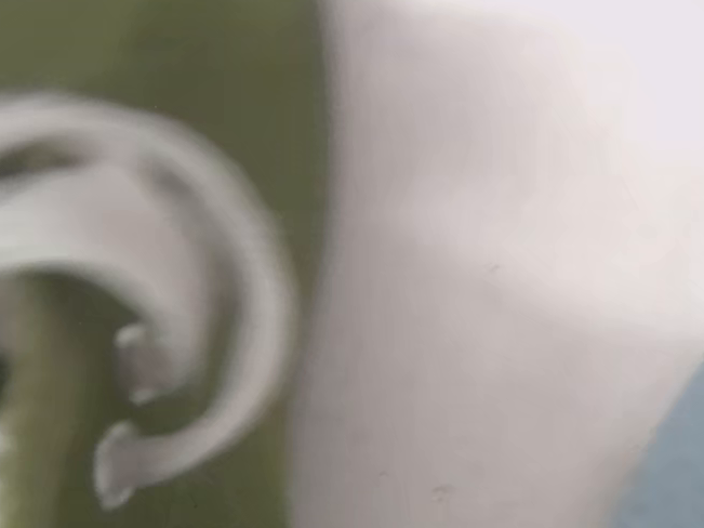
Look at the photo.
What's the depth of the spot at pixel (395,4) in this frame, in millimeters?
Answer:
163 mm
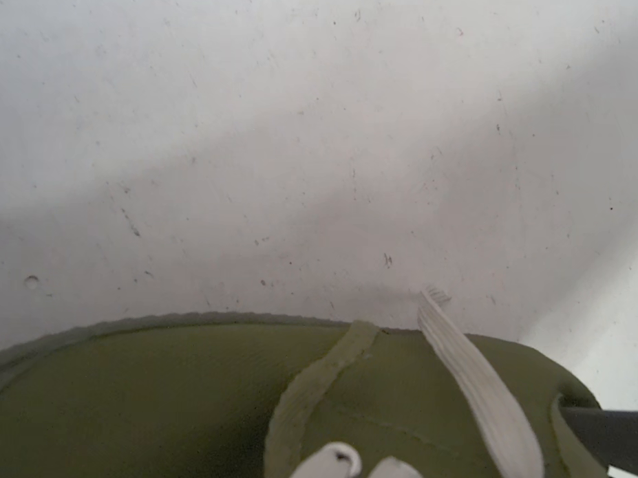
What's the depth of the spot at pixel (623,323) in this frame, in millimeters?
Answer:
294 mm
